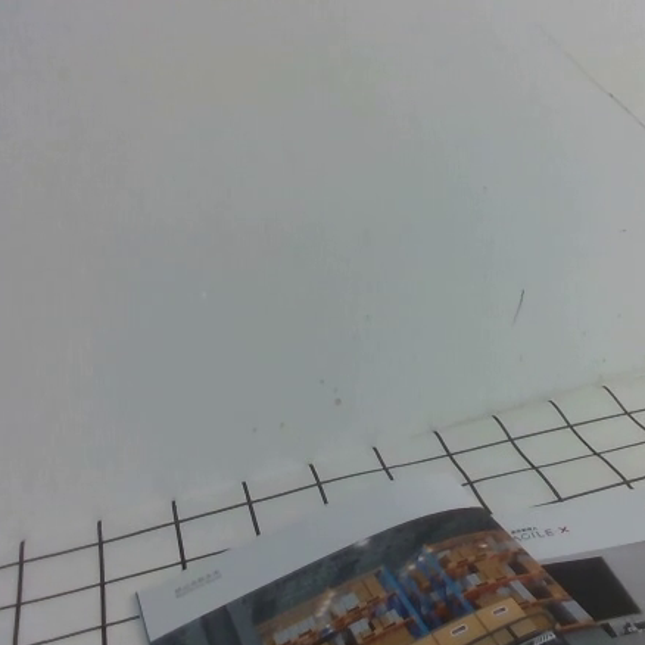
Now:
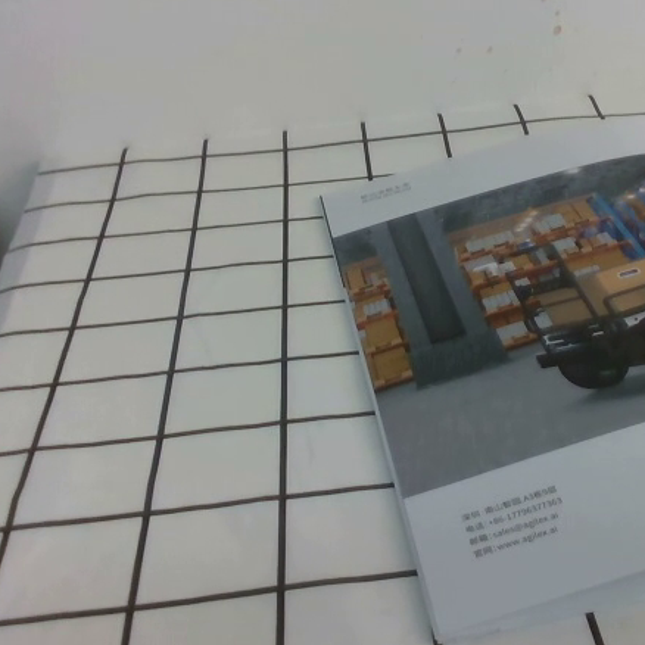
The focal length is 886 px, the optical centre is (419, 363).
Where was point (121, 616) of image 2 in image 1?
out of view
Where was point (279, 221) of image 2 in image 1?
[97, 628]
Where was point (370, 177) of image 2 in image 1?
[183, 563]
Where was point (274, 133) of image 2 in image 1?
[90, 523]
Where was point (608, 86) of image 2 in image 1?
[389, 435]
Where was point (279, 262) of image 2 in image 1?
out of view
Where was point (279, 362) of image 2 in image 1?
out of view
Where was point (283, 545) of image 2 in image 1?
out of view
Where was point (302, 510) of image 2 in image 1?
out of view
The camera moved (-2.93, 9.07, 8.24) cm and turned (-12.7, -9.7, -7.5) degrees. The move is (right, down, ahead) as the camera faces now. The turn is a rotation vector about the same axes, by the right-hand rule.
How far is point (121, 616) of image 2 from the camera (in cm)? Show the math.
In image 1: out of view, so can't triangulate
Depth ≈ 29.2 cm
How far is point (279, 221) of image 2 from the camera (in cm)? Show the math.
In image 1: (97, 628)
Lens distortion: small
With the camera's turn undone = (97, 628) rotated by (12.7, 9.7, 7.5) degrees = (250, 386)
Disparity in y = 386 − 221 = 165 px
Pixels from centre = 386 − 363 = 23 px
Depth = (focal length × move down − pixels from centre × move ahead) / disparity = (886 × 9.07 − 23 × 8.24) / 165 = (8036.02 − 189.52) / 165 = 7846.5 / 165 = 47.6 cm
